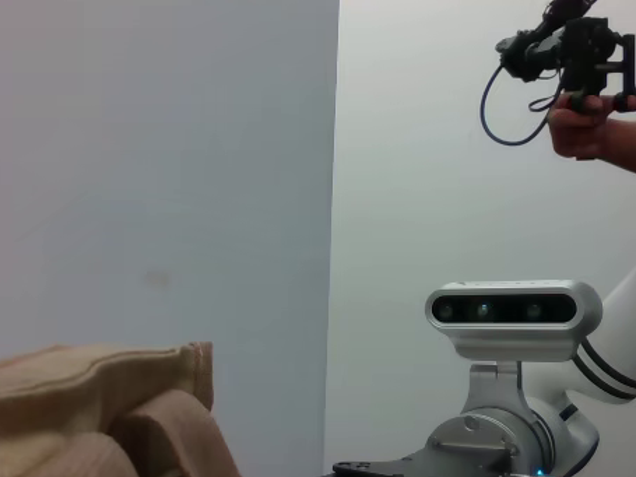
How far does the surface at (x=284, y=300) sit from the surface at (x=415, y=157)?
Close to 1462 millimeters.
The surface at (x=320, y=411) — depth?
I'd say 1041 millimeters.
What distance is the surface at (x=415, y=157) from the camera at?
2421 millimeters from the camera.
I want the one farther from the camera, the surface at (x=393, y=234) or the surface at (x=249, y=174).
The surface at (x=393, y=234) is deeper.
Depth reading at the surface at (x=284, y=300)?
1026 millimeters, roughly.
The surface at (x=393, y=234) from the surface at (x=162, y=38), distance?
About 1468 millimeters, straight-line.
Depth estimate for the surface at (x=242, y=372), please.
1011 millimeters or so.
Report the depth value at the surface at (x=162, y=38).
The surface at (x=162, y=38) sits about 1003 millimeters away.
